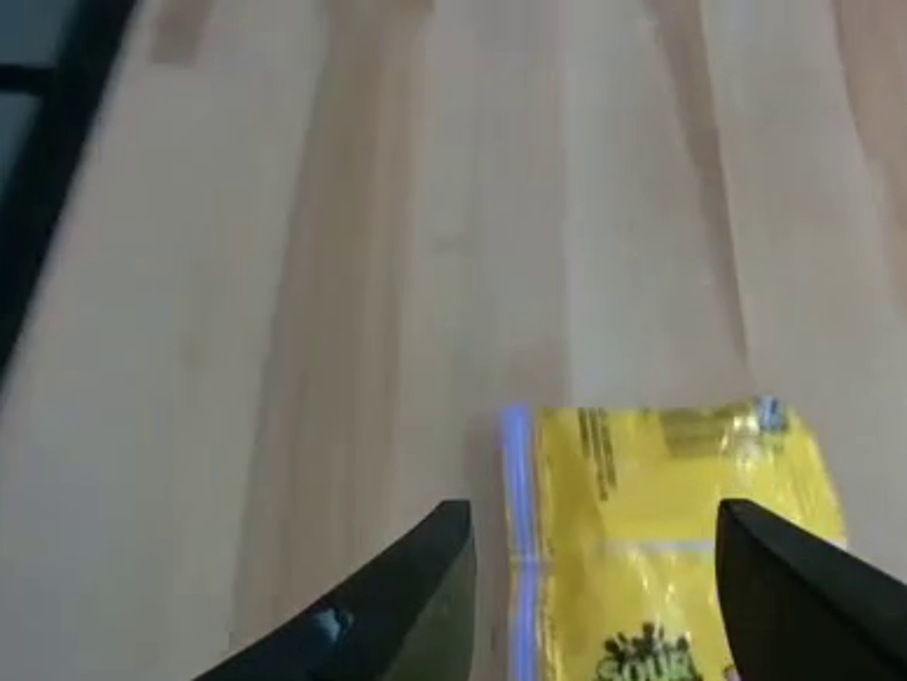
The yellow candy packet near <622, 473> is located 54 millimetres from the end effector's fingertips.
